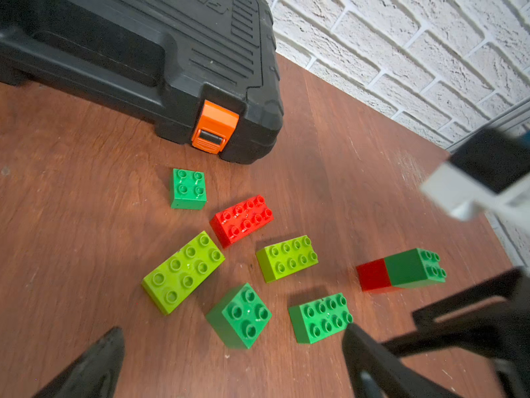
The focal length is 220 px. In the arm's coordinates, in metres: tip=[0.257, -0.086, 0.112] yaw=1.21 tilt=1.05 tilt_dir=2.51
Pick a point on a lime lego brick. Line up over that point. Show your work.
Lime lego brick: at (177, 277)
Going straight down, the gripper lands at: (179, 337)
Error right in the image ≈ -0.011 m
Error up in the image ≈ 0.038 m
Image right, in the arm's axes = (cos(yaw), sin(yaw)) = (cos(1.21), sin(1.21)) = (0.353, 0.936)
Image up, in the arm's axes = (-sin(yaw), cos(yaw)) = (-0.936, 0.353)
Move = error right * image right + error up * image up = -0.011 * (0.353, 0.936) + 0.038 * (-0.936, 0.353) = (-0.039, 0.003) m
Goal = tip + move = (0.257, -0.086) + (-0.039, 0.003) = (0.218, -0.083) m
Length of the move = sqrt((-0.039)^2 + 0.003^2) = 0.039 m
Already lined up (within 0.02 m)? 0.039 >= 0.02, so no
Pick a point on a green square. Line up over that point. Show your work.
Green square: at (188, 195)
Going straight down, the gripper lands at: (179, 337)
Error right in the image ≈ -0.010 m, after correcting for the viewing angle (in raw pixels, the point is right of the landing spot)
Error up in the image ≈ 0.111 m
Image right, in the arm's axes = (cos(yaw), sin(yaw)) = (cos(1.21), sin(1.21)) = (0.353, 0.936)
Image up, in the arm's axes = (-sin(yaw), cos(yaw)) = (-0.936, 0.353)
Move = error right * image right + error up * image up = -0.010 * (0.353, 0.936) + 0.111 * (-0.936, 0.353) = (-0.107, 0.030) m
Goal = tip + move = (0.257, -0.086) + (-0.107, 0.030) = (0.150, -0.056) m
Length of the move = sqrt((-0.107)^2 + 0.030^2) = 0.111 m
Already lined up (within 0.02 m)? 0.111 >= 0.02, so no
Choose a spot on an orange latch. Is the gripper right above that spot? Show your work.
Orange latch: at (217, 123)
Going straight down, the gripper lands at: (179, 337)
Error right in the image ≈ 0.003 m
Error up in the image ≈ 0.171 m
Image right, in the arm's axes = (cos(yaw), sin(yaw)) = (cos(1.21), sin(1.21)) = (0.353, 0.936)
Image up, in the arm's axes = (-sin(yaw), cos(yaw)) = (-0.936, 0.353)
Move = error right * image right + error up * image up = 0.003 * (0.353, 0.936) + 0.171 * (-0.936, 0.353) = (-0.159, 0.063) m
Goal = tip + move = (0.257, -0.086) + (-0.159, 0.063) = (0.098, -0.023) m
Length of the move = sqrt((-0.159)^2 + 0.063^2) = 0.171 m
Lined up (within 0.02 m)? 0.171 >= 0.02, so no
